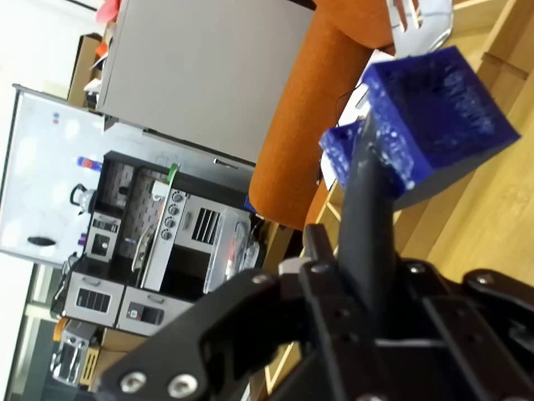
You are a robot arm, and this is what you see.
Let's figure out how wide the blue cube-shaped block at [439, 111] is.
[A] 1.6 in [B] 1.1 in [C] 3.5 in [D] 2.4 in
A
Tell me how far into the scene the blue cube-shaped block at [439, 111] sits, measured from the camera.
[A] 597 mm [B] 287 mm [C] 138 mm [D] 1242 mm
C
